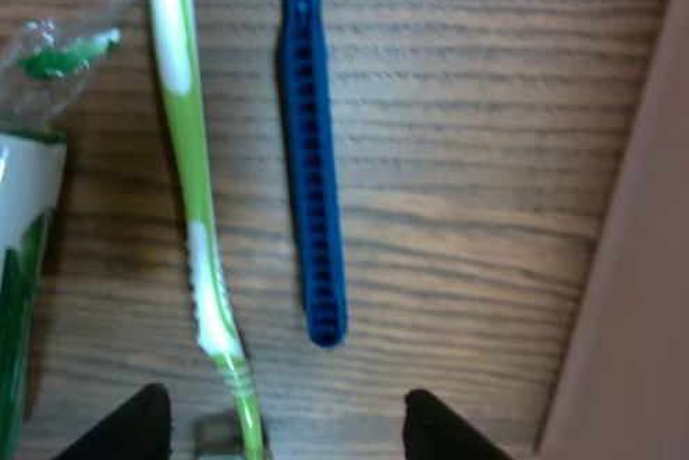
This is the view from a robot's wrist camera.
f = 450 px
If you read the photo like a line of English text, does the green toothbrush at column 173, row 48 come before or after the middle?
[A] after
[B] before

B

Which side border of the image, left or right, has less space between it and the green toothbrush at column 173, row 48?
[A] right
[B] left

B

